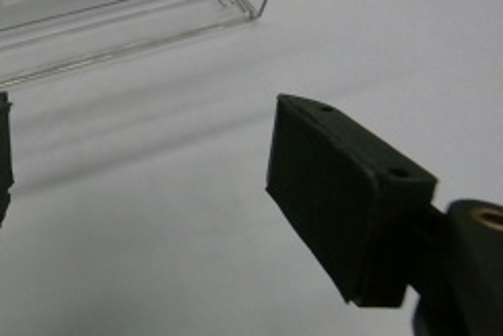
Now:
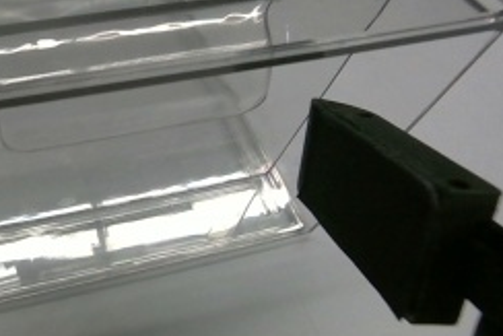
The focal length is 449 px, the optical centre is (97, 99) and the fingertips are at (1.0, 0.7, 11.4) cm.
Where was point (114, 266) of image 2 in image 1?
[97, 54]
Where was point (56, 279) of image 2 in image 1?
[49, 67]
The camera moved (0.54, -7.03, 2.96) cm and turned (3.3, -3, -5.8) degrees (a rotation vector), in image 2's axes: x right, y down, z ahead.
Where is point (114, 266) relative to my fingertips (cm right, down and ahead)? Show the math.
Match in image 1: (97, 54)
Lens distortion: small
Corrected for the turn = (97, 54) rotated by (-3.3, 3, 5.8) degrees = (124, 81)
Shift in y = 81 - 266 = -185 px
Pixels from centre = 81 - 99 = -18 px
Depth = (focal length * move down - pixels from centre * move ahead) / shift = (449 * (-7.03) - (-18) * 2.96) / (-185) = (-3156.47 - (-53.28)) / (-185) = -3103.19 / (-185) = 16.8 cm
Right of the camera = (x - centre x) * depth / focal length = (114 - 97) * 16.8 / 449 = 0.6 cm
Down from the camera = (y - centre y) * depth / focal length = (266 - 99) * 16.8 / 449 = 6.2 cm
From the fingertips = (right, down, depth) - fingertips = (0.6, 6.2, 16.8) - (1.0, 0.7, 11.4) = (-0.4, 5.5, 5.4) cm
Between the fingers? no
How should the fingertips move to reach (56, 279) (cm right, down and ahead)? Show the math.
Match in image 1: (49, 67)
Lens distortion: small
Corrected for the turn = (49, 67) rotated by (-3.3, 3, 5.8) degrees = (75, 89)
Shift in y = 89 - 279 = -190 px
Pixels from centre = 89 - 99 = -10 px
Depth = (focal length * move down - pixels from centre * move ahead) / shift = (449 * (-7.03) - (-10) * 2.96) / (-190) = (-3156.47 - (-29.6)) / (-190) = -3126.87 / (-190) = 16.5 cm
Right of the camera = (x - centre x) * depth / focal length = (56 - 97) * 16.5 / 449 = -1.5 cm
Down from the camera = (y - centre y) * depth / focal length = (279 - 99) * 16.5 / 449 = 6.6 cm
From the fingertips = (right, down, depth) - fingertips = (-1.5, 6.6, 16.5) - (1.0, 0.7, 11.4) = (-2.5, 5.9, 5.1) cm
Between the fingers? no
